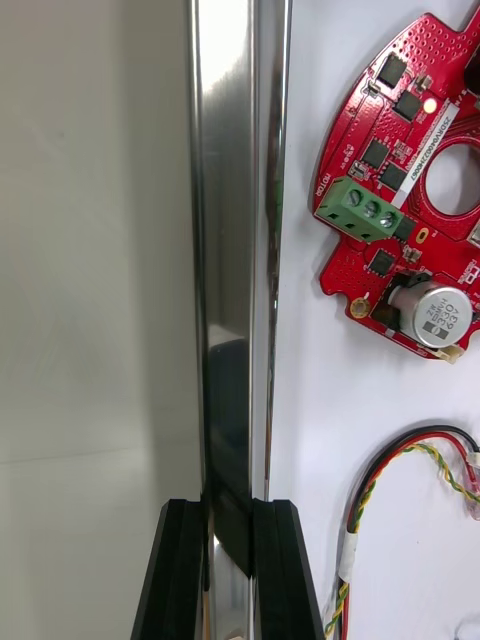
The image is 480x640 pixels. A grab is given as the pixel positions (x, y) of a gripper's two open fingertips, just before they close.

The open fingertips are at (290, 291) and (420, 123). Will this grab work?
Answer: Yes

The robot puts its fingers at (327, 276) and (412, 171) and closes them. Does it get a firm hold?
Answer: Yes

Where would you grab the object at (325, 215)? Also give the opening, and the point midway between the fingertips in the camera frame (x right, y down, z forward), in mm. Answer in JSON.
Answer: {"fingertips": [[322, 263], [391, 161]], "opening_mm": 36, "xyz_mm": [38, -33, 121]}

